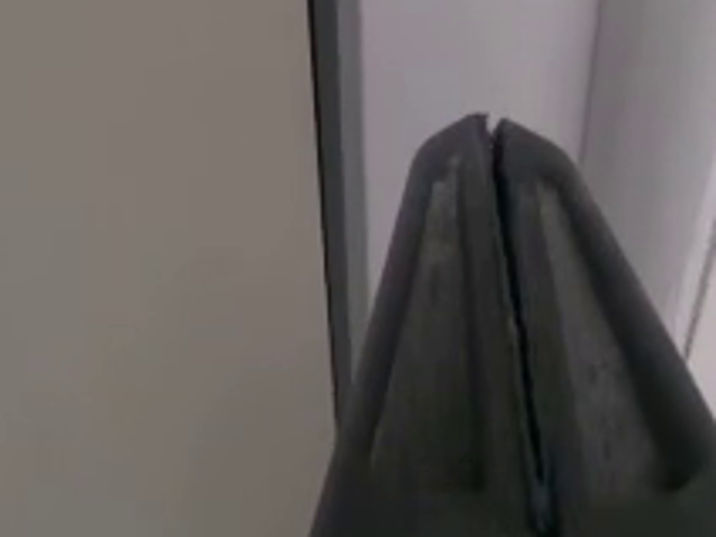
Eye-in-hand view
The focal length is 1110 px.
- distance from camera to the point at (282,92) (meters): 0.48
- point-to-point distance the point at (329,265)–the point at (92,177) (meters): 0.12
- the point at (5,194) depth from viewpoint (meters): 0.52
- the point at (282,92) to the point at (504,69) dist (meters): 0.32
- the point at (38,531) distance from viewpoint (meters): 0.68
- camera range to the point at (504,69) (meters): 0.76
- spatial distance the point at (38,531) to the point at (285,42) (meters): 0.37
